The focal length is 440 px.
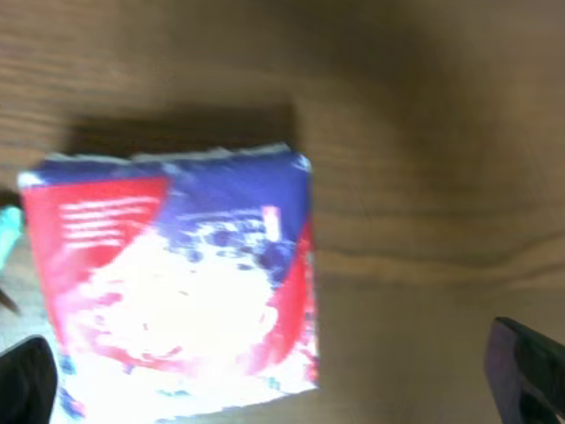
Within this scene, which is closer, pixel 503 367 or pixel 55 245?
pixel 503 367

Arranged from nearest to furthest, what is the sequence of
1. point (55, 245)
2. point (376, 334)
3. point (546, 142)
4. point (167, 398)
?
point (55, 245) → point (167, 398) → point (376, 334) → point (546, 142)

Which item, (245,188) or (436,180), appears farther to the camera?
(436,180)

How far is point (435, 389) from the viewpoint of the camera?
319 mm

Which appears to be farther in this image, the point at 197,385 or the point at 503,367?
the point at 197,385

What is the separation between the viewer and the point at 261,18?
259 millimetres

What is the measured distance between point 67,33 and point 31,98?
0.040 m

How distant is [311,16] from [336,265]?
156 mm

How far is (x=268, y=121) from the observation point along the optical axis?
0.870 ft

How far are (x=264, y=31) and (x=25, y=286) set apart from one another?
0.646 ft

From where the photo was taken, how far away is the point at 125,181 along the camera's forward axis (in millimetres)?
173

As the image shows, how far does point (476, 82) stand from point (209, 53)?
186mm

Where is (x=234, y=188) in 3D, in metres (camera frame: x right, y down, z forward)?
(-0.021, -0.010, 0.187)

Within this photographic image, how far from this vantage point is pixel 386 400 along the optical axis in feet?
1.005

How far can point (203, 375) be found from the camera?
0.663 feet

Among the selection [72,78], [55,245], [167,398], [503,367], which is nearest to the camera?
[503,367]

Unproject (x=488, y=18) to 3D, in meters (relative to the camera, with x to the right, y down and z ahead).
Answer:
(0.143, -0.135, 0.310)

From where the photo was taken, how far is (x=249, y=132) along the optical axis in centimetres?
26.2

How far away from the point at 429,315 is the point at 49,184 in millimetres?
256

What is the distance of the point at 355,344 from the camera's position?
0.969 ft

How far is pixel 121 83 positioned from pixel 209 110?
0.051 m

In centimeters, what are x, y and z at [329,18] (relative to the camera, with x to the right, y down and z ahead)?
(2.9, -12.0, 27.3)

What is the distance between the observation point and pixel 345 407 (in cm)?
29.7
